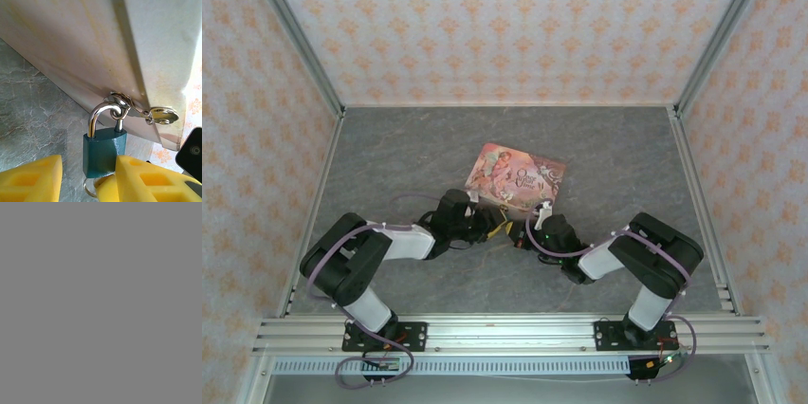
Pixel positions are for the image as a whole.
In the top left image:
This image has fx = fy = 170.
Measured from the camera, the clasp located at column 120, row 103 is 89 millimetres away.
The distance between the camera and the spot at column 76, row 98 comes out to 133 millimetres.
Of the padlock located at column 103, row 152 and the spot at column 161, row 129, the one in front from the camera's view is the padlock located at column 103, row 152.
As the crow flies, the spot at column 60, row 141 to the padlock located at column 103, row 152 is 58 millimetres.
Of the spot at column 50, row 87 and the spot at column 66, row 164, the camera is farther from the spot at column 66, row 164.
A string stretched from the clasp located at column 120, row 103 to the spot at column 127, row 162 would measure 30 millimetres.
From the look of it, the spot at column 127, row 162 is 82 millimetres from the camera.
